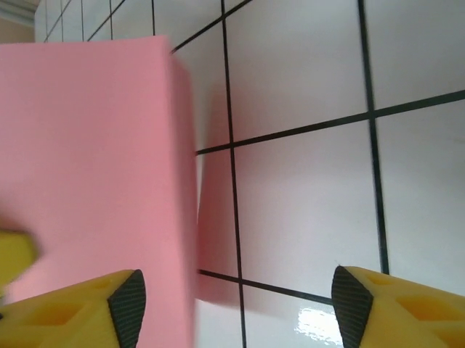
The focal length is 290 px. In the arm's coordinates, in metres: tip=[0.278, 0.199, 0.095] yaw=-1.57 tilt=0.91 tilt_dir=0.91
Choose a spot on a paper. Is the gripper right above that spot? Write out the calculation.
Paper: pixel (94, 152)
Where the gripper would land: (352, 244)
Gap right in the image: about -0.085 m
Gap up in the image: about 0.050 m
Image right, in the arm's axes = (cos(yaw), sin(yaw)) = (cos(-1.57), sin(-1.57)) = (0.001, -1.000)
Image up, in the arm's axes = (-sin(yaw), cos(yaw)) = (1.000, 0.001)
Move = gap right * image right + gap up * image up = -0.085 * (0.001, -1.000) + 0.050 * (1.000, 0.001) = (0.050, 0.085) m
Target = tip + move = (0.278, 0.199) + (0.050, 0.085) = (0.328, 0.284) m
Length of the move = sqrt(0.050^2 + 0.085^2) = 0.099 m
Lined up (within 0.02 m)? 0.099 >= 0.02, so no
